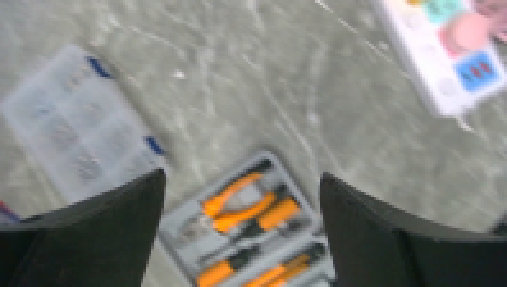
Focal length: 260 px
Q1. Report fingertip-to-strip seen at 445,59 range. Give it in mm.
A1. About 277 millimetres

